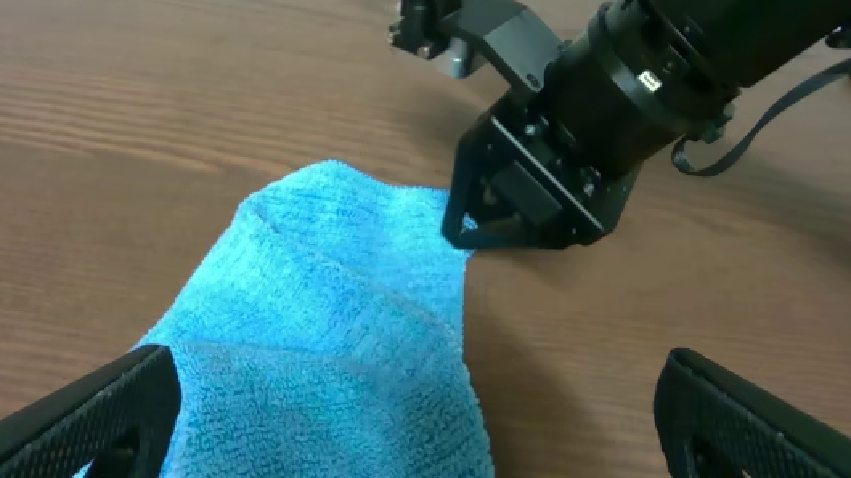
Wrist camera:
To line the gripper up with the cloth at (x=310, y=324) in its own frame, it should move 2 in to the left and 3 in down.
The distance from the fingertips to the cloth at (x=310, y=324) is 6 in.
